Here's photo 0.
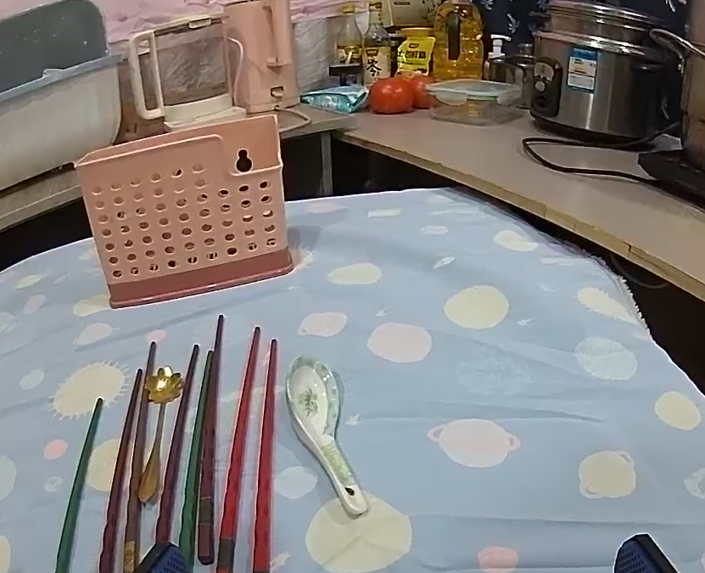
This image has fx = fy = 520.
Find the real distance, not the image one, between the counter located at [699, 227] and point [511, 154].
30.6 centimetres.
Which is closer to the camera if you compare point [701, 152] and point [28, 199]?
Point [701, 152].
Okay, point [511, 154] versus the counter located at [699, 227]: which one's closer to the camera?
The counter located at [699, 227].
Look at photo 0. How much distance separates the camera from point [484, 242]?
54.9 centimetres.
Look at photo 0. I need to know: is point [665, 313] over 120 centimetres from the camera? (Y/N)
N.
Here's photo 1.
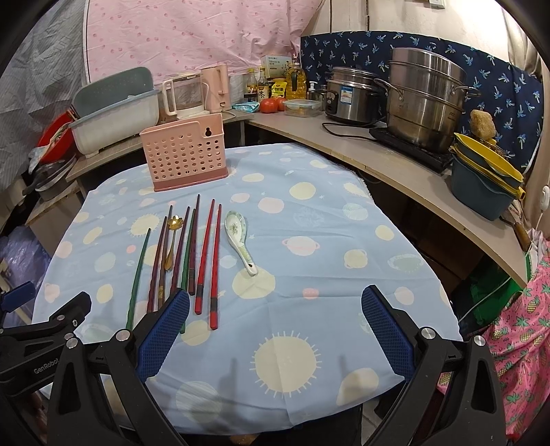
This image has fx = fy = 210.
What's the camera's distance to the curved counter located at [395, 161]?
51.5 centimetres.
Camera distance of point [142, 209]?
38.2 centimetres.
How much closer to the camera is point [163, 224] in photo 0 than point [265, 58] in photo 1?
54.7 centimetres.
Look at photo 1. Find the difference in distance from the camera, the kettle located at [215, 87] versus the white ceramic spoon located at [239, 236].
47.4 centimetres.
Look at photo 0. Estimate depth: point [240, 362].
37.9 centimetres.
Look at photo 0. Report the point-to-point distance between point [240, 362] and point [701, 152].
62.7 centimetres.
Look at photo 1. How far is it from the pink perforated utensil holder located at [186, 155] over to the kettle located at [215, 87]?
63.3 centimetres.
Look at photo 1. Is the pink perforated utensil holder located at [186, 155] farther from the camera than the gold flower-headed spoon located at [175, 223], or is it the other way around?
The pink perforated utensil holder.
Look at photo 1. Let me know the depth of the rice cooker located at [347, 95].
70.5 centimetres.
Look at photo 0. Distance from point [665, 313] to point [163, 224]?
51.3 centimetres.
